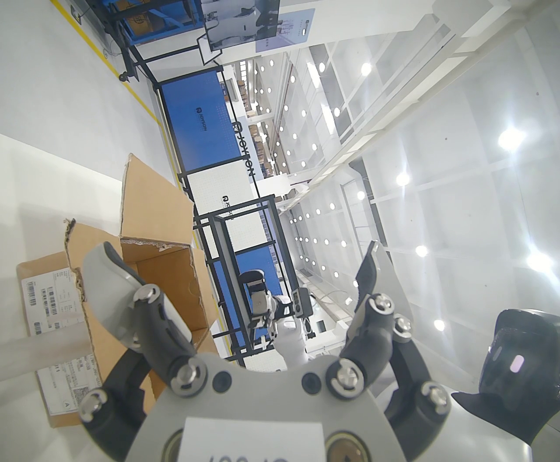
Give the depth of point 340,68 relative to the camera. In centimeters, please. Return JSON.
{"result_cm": 437.3}
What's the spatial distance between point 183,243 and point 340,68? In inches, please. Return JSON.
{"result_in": 220.1}
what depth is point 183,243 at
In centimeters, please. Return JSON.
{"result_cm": 51.9}
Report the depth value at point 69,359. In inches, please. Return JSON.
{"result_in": 9.5}
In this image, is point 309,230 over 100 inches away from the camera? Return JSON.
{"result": true}
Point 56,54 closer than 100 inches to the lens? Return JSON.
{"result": true}
